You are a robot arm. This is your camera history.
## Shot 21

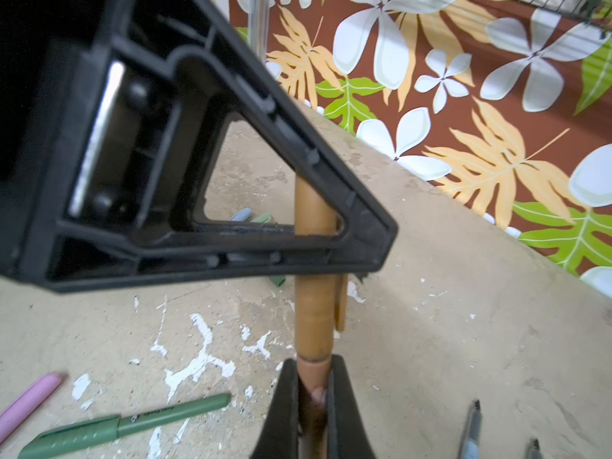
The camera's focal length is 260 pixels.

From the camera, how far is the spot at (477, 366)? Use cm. 29.5 centimetres.
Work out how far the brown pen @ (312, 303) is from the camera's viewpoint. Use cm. 7.7 centimetres.
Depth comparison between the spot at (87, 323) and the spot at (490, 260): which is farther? The spot at (490, 260).
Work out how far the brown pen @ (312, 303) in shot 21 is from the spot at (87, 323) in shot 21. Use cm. 27.6 centimetres.
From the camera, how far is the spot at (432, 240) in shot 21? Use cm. 41.8 centimetres.
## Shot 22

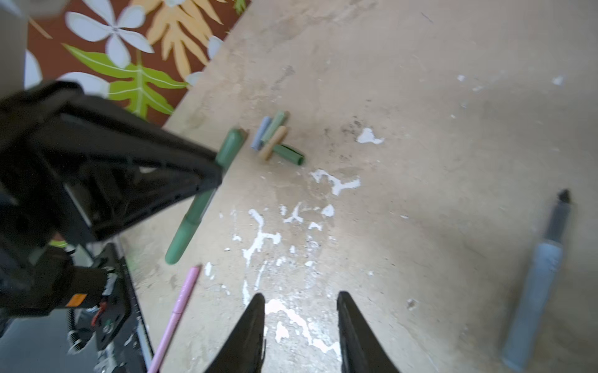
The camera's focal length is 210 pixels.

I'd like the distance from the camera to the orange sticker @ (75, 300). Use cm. 33.9 centimetres.
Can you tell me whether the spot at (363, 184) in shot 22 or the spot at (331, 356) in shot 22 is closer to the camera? The spot at (331, 356) in shot 22.
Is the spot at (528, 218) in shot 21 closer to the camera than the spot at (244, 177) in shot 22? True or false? False.
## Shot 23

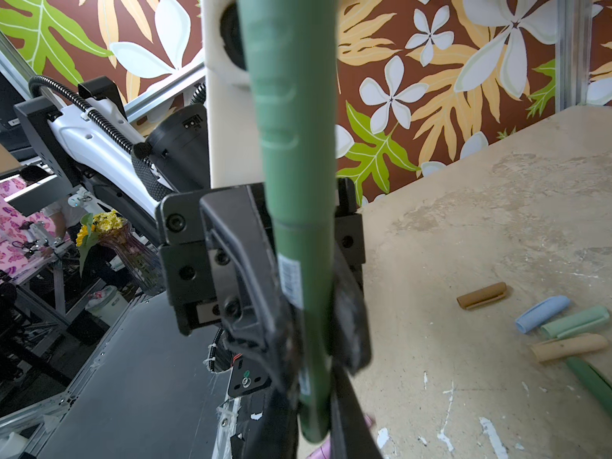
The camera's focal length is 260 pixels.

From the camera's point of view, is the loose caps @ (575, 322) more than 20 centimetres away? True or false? True.
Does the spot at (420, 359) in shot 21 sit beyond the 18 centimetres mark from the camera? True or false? True.
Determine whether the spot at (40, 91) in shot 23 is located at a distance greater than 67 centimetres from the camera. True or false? False.
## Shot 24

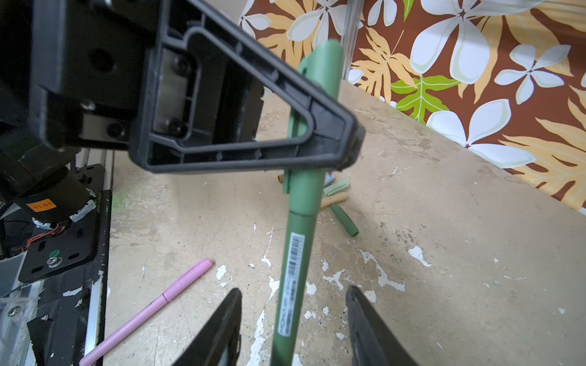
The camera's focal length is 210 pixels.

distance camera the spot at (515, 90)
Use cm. 41.4 centimetres.
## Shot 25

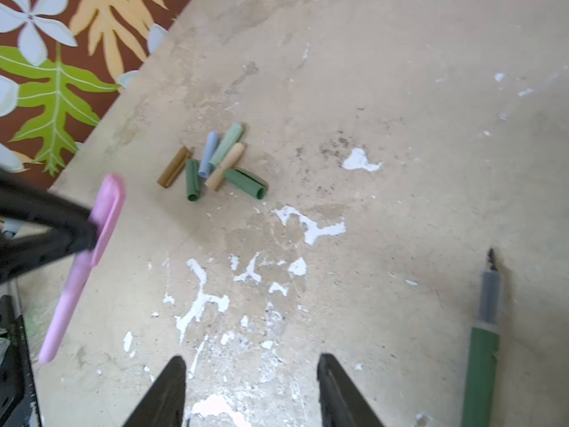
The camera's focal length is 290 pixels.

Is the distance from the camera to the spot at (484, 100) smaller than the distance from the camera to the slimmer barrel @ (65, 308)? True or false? False.
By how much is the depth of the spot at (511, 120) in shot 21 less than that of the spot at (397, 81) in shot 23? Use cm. 12.4 centimetres.
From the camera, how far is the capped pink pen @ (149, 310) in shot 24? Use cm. 22.7 centimetres.
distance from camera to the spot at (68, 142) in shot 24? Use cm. 7.6 centimetres.
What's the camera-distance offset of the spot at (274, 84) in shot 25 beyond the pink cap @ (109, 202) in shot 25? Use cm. 19.0 centimetres.
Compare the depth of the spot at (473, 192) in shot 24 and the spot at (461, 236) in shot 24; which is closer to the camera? The spot at (461, 236) in shot 24.
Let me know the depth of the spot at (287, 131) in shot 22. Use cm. 32.8 centimetres.
